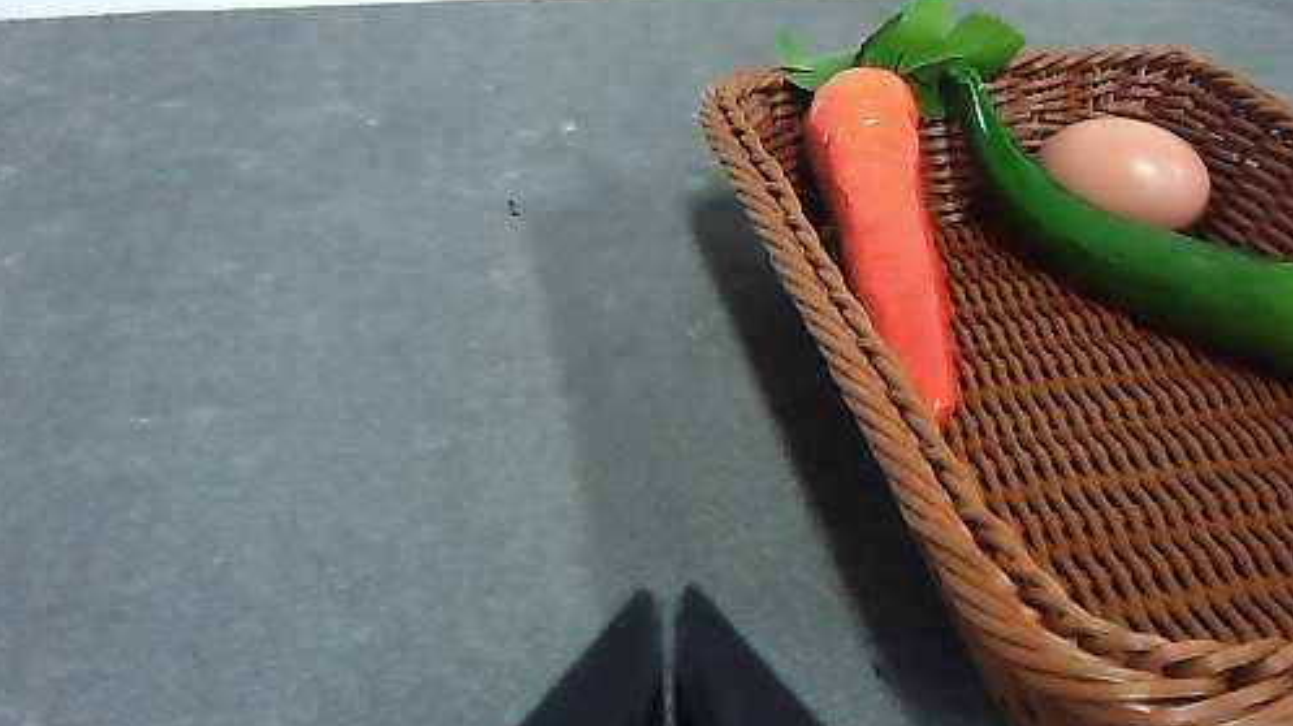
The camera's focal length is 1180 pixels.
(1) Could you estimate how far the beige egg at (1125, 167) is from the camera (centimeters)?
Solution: 40.6
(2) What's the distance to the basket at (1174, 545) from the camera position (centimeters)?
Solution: 29.6
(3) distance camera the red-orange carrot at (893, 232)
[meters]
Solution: 0.355
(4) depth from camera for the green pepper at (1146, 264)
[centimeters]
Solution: 36.8
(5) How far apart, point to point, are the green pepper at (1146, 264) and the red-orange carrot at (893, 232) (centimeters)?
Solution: 8.2
